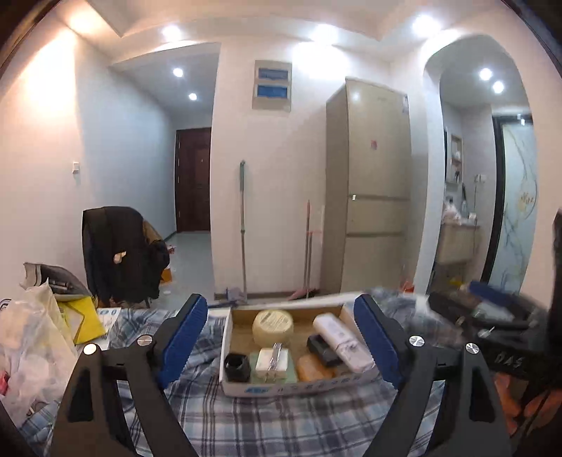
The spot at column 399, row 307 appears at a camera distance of 43.0 centimeters.
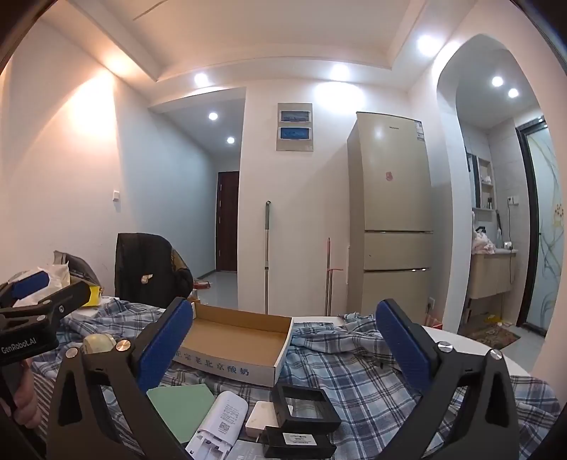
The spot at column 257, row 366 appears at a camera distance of 25.3 centimeters.
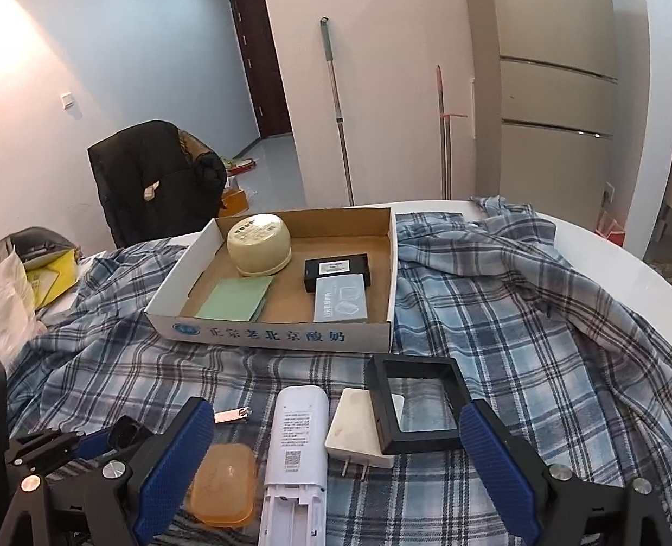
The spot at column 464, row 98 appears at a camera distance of 138.5 centimeters.
